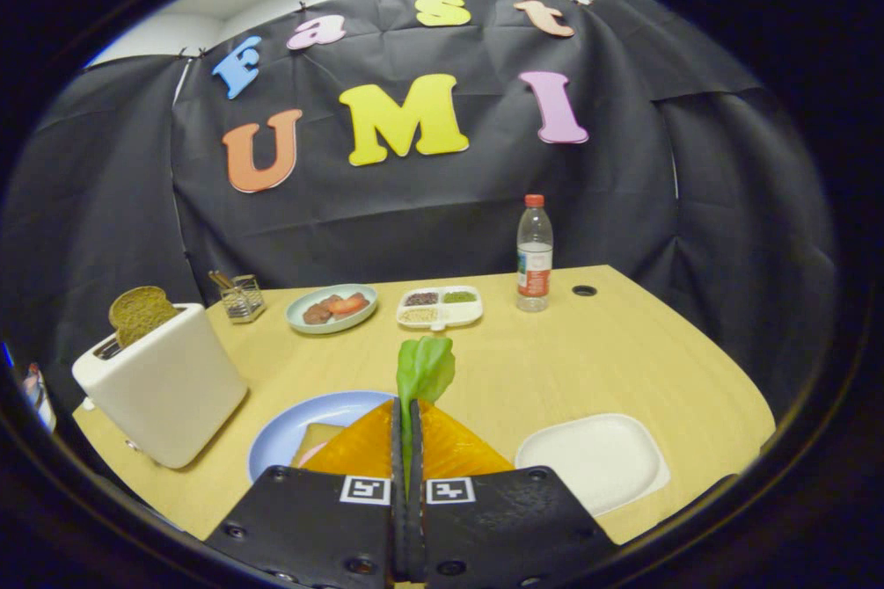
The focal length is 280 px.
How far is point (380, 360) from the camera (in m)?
0.419
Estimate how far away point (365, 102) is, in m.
0.702
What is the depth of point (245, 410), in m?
0.300
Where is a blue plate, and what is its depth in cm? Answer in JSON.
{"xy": [338, 407], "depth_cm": 29.3}
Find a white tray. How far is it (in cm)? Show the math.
Position in the image: (463, 313)
Opposite edges: (396, 311), (482, 305)
Span in pixels = √((482 − 396)² + (311 − 305)²) = 86 px
True span ≈ 16.8 cm
Distance = focal length × true span / span in pixels = 280 × 16.8 / 86 = 54.7 cm
